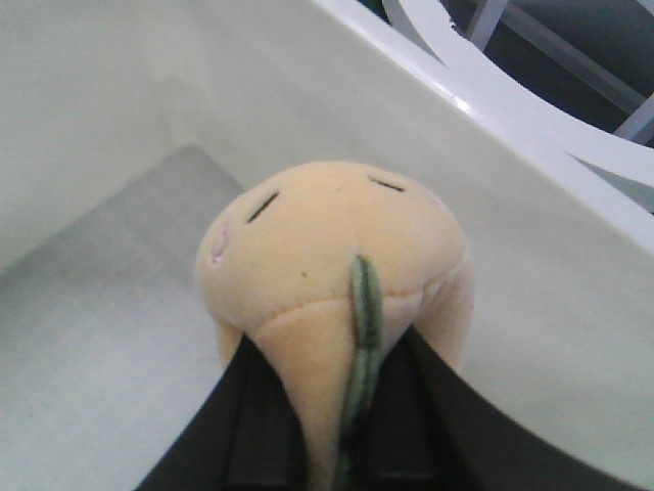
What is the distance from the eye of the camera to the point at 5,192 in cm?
26.9

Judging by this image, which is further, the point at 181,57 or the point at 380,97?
the point at 181,57

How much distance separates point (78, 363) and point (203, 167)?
0.158 meters

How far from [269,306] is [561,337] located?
0.388ft

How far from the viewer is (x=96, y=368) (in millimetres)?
298

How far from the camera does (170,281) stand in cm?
33.5

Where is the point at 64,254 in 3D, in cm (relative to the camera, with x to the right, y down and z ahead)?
(-16.6, 1.5, 32.2)

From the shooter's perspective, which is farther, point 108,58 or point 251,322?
point 108,58

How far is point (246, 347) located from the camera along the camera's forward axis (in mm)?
92

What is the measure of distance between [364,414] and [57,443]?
0.259 metres

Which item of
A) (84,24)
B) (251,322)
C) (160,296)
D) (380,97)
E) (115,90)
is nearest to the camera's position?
(251,322)

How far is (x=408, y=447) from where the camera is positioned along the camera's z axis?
7.6cm

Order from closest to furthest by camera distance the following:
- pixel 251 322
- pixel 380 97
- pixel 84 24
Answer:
pixel 251 322
pixel 380 97
pixel 84 24

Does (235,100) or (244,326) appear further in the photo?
(235,100)

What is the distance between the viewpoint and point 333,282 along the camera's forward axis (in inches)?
3.37

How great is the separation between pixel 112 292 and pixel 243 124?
0.443 ft

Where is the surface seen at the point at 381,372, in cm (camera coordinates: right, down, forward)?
(0.9, 2.5, 8.7)

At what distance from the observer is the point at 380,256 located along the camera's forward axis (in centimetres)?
8.9

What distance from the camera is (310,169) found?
106 millimetres

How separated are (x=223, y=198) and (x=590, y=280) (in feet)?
0.923

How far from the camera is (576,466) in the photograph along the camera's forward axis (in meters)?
0.061

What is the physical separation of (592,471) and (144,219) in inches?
12.63

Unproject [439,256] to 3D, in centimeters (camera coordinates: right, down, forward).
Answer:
(2.1, 0.5, 9.6)
